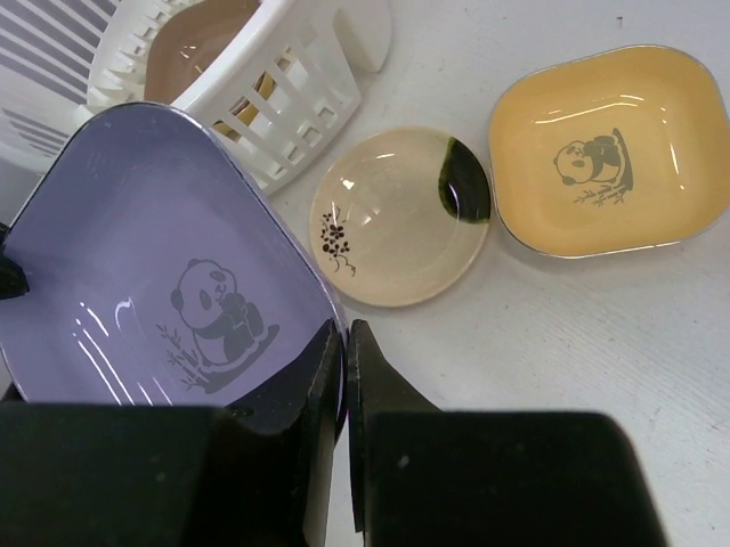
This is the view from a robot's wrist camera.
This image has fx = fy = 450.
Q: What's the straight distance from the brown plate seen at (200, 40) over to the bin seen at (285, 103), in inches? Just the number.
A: 8.5
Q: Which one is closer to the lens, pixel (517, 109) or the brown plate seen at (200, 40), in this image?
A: pixel (517, 109)
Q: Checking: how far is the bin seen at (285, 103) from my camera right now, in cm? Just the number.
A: 32.8
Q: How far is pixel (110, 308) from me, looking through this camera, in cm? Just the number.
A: 19.9
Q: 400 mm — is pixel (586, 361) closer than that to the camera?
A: yep
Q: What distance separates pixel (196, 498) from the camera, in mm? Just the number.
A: 30
